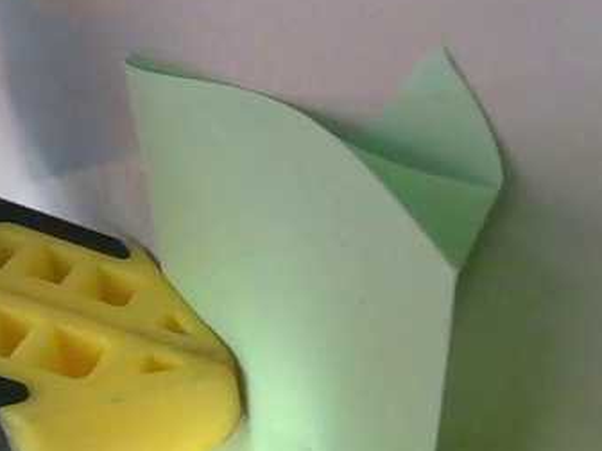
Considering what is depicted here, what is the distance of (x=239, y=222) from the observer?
10.6 cm

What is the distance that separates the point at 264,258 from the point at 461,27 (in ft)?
0.15

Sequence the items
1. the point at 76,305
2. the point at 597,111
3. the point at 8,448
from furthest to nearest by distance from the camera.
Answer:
the point at 76,305 > the point at 8,448 > the point at 597,111

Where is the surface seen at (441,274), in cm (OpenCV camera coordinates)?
(1.2, 0.4, 6.0)

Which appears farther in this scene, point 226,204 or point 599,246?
point 226,204

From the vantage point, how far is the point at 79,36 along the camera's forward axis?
143 mm

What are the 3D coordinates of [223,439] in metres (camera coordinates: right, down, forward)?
(-0.014, 0.038, 0.122)

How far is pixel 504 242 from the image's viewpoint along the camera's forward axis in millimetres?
68

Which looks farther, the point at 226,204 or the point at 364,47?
the point at 226,204

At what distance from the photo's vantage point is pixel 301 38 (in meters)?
0.09

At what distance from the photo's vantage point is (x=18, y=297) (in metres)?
0.12

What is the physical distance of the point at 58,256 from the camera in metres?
0.14

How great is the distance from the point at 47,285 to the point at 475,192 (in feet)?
0.30

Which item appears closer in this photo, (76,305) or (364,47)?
(364,47)

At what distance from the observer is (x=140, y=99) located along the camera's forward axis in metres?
0.12

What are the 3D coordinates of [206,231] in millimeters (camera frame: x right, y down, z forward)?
(-16, 1, 117)

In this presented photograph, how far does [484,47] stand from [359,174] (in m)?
0.02

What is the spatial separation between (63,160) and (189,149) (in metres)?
0.08

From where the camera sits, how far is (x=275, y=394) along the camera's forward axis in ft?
0.36

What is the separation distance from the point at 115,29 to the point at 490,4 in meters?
0.08

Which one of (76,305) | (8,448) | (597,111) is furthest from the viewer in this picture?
(76,305)

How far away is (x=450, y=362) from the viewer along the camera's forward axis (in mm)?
80
